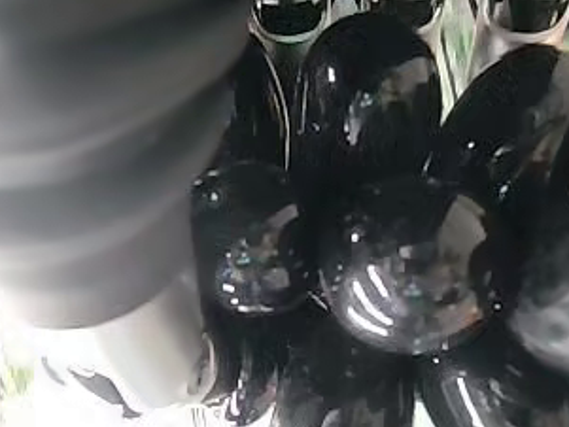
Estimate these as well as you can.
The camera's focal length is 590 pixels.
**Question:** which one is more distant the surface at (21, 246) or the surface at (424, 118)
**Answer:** surface at (424, 118)

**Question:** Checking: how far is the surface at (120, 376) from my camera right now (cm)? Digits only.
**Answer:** 7.9

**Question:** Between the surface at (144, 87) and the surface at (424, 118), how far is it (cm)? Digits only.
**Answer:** 4.8

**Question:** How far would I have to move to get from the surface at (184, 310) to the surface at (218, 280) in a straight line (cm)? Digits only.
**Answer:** 1.2

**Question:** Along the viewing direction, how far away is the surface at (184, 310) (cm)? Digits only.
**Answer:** 7.9

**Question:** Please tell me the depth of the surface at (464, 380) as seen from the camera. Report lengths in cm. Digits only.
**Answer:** 7.9

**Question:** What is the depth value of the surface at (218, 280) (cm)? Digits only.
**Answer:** 8.9

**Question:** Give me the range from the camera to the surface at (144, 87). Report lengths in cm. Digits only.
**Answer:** 5.9

